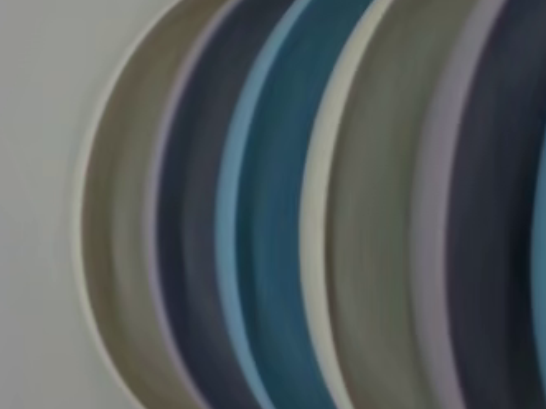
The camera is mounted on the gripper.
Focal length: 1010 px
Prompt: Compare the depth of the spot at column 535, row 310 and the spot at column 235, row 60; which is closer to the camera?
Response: spot at column 535, row 310

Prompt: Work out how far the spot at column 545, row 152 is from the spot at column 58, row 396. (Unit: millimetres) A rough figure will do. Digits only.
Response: 232

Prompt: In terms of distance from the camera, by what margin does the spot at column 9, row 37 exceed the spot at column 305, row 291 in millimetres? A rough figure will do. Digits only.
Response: 96

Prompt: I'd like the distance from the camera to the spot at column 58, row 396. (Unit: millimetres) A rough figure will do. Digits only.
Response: 388

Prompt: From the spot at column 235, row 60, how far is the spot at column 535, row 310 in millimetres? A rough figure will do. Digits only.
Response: 144

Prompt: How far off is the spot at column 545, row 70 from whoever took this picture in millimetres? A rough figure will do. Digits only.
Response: 252

